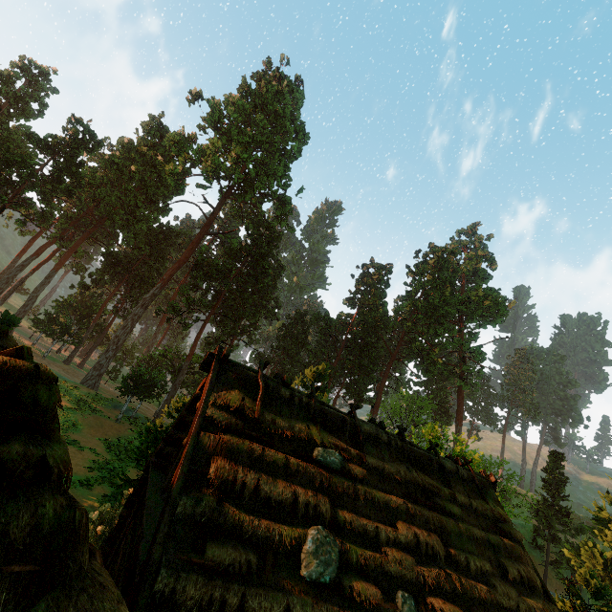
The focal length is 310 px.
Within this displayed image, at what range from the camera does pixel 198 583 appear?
15.8 feet

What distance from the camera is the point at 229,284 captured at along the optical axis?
38906mm

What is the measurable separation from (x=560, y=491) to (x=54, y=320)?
69.0m

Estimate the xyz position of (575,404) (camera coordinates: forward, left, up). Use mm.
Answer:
(72688, -63942, -23283)

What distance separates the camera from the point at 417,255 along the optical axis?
181 feet

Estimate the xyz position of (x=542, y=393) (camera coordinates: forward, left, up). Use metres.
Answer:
(74.38, -57.52, -21.27)

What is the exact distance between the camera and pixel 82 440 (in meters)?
22.5

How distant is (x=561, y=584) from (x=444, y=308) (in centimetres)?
3873

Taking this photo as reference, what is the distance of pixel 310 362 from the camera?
5088 cm

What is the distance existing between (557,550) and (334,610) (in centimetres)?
5828

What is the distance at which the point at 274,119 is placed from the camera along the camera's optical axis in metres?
44.8

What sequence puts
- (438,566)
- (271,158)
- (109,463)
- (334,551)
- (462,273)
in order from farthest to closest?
(462,273), (271,158), (109,463), (438,566), (334,551)

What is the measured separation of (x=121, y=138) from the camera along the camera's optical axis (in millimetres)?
44938

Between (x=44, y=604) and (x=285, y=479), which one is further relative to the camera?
(x=285, y=479)

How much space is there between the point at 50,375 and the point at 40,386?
187 mm

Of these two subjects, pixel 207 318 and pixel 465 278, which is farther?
pixel 465 278

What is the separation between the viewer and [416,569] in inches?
291

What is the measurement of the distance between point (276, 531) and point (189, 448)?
2.44 meters

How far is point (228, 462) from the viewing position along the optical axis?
21.9ft

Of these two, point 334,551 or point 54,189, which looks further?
point 54,189

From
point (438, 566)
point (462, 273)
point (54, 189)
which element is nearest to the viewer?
point (438, 566)

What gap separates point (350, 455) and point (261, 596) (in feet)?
14.5

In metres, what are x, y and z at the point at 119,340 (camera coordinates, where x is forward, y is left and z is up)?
(35.09, 21.44, -4.00)
